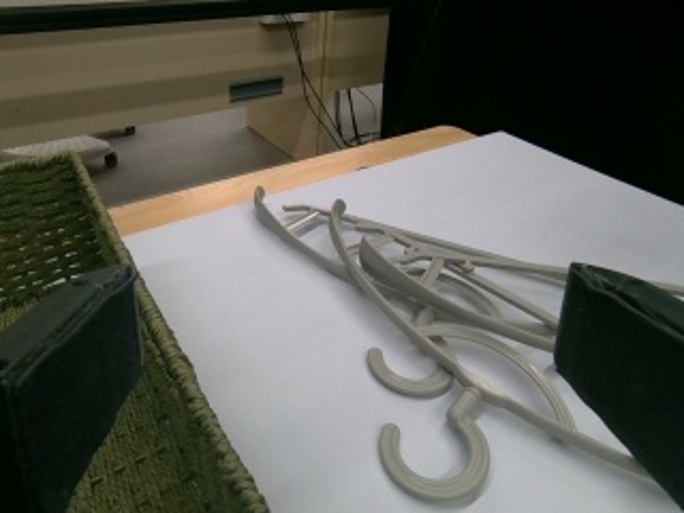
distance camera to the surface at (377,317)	0.384 meters.
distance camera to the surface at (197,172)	1.815 meters.
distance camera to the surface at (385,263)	0.387 meters.
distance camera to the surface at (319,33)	1.670 meters.
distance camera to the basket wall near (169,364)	0.178 meters.
